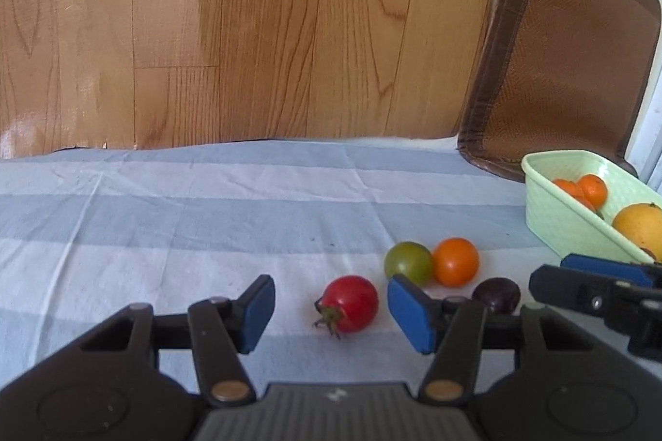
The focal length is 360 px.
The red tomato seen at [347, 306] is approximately 1.2 inches in width.
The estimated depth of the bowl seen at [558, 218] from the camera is 9.4 inches.
